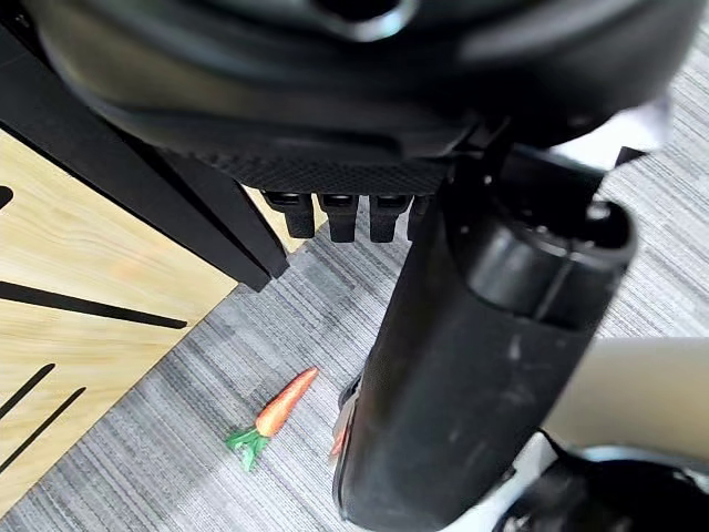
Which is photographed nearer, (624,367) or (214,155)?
(214,155)

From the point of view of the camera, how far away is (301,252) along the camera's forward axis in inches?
28.40

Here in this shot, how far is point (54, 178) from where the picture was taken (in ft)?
0.79

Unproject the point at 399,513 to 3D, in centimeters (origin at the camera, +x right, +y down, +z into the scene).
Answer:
(0.8, 6.7, 9.6)

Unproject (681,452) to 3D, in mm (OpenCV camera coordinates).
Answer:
(83, 46, 88)

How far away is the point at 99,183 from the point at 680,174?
1.07m

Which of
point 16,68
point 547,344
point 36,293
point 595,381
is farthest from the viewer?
point 36,293

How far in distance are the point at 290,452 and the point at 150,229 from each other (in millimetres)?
484

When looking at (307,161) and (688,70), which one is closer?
(307,161)

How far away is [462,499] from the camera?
0.09m

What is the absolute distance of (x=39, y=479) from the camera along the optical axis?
2.013ft

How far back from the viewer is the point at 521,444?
73 mm

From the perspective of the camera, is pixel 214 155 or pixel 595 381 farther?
pixel 595 381

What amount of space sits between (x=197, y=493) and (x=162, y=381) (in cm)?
22.0

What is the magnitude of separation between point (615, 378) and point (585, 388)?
0.037 feet

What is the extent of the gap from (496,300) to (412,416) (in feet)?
0.12

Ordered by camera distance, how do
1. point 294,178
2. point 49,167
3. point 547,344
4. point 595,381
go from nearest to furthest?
point 547,344 → point 294,178 → point 595,381 → point 49,167

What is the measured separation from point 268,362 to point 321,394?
0.12m

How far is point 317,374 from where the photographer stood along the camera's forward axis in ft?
2.19

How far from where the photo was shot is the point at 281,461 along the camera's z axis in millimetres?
635

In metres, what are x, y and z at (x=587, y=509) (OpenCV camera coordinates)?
(0.062, 0.066, 0.096)

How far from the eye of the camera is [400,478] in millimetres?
89

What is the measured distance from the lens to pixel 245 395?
660 millimetres
